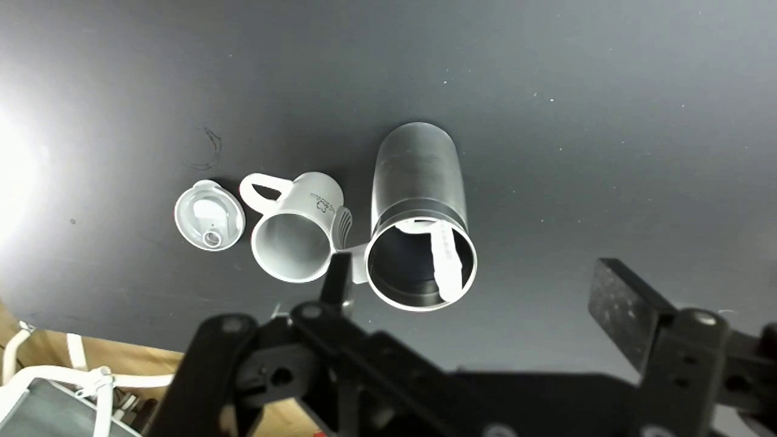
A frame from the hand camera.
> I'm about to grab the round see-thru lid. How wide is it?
About 8.7cm
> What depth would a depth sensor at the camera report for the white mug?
About 49.9cm
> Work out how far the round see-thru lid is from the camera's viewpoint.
About 56.3cm
